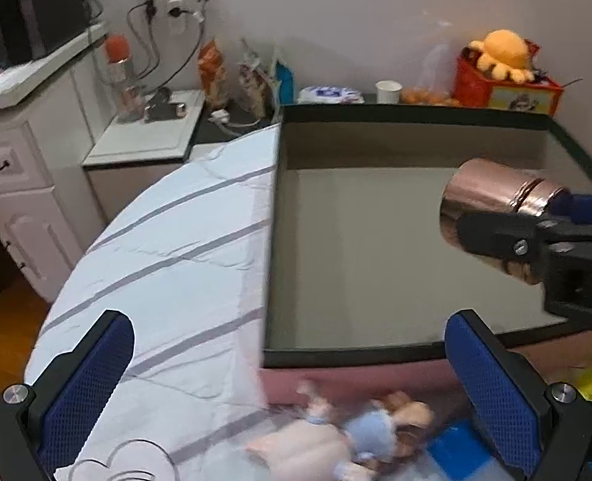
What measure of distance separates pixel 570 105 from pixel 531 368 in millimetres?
1615

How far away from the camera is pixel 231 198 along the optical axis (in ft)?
1.020

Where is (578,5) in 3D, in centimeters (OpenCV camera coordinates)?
(104.8, -81.2, 87.1)

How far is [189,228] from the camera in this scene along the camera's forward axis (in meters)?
0.285

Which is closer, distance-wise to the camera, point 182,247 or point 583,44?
point 182,247

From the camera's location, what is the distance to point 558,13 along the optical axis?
0.905 m

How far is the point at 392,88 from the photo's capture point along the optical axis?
1003 mm

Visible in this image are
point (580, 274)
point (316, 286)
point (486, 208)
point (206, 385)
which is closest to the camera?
point (580, 274)

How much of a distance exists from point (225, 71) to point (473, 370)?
1.126 m

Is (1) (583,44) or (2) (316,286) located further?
(1) (583,44)

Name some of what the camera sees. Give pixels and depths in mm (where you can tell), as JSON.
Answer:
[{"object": "small doll", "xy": [332, 450], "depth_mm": 145}, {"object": "box", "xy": [277, 244]}]

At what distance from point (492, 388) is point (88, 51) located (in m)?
1.144

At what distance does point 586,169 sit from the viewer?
25.8 cm

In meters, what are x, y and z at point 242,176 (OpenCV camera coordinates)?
(-0.048, -0.057, 0.333)

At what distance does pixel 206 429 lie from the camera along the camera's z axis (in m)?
0.177

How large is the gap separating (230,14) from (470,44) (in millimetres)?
750

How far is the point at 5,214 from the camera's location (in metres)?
0.768

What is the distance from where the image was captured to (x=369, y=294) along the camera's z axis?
238 mm
